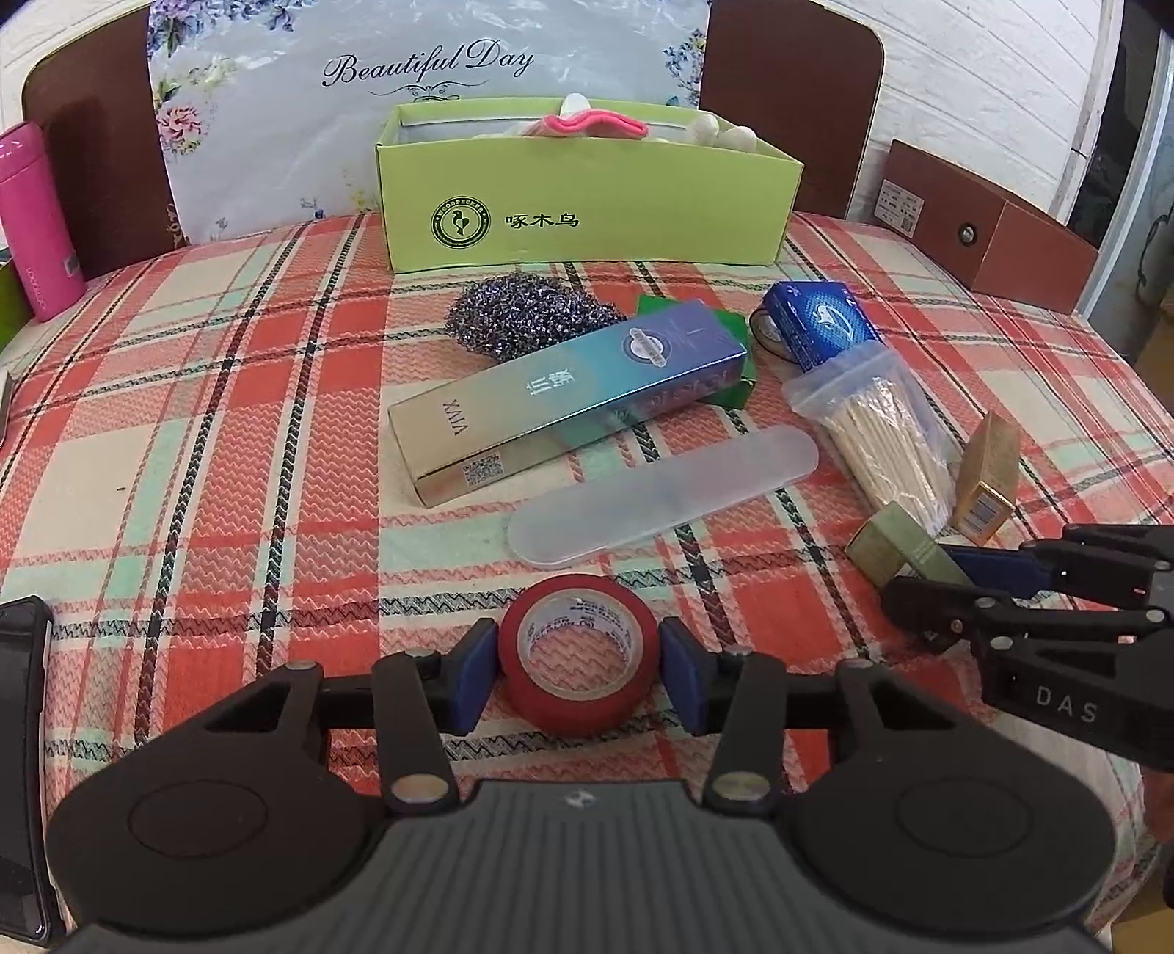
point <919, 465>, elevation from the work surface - 0.7 in.
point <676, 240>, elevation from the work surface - 0.7 in.
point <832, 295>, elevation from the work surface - 1.7 in.
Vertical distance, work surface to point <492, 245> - 0.6 in.
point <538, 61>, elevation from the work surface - 4.9 in.
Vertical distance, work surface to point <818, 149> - 2.9 in.
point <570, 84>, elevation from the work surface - 4.1 in.
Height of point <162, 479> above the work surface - 0.0 in.
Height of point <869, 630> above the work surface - 0.0 in.
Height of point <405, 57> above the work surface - 5.2 in.
